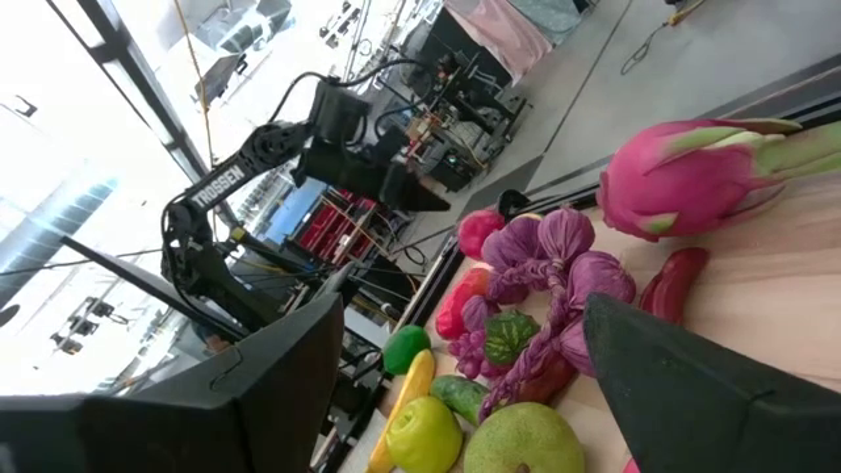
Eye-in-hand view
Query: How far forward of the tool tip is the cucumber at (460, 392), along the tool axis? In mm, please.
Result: It's 254 millimeters.
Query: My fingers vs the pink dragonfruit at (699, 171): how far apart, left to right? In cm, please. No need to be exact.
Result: Roughly 16 centimeters right for the pink dragonfruit at (699, 171).
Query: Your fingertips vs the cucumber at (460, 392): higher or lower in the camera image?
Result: The fingertips are higher in the camera image.
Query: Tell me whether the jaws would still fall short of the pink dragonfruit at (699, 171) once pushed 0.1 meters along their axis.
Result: yes
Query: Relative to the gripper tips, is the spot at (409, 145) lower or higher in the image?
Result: The spot at (409, 145) is higher in the image.
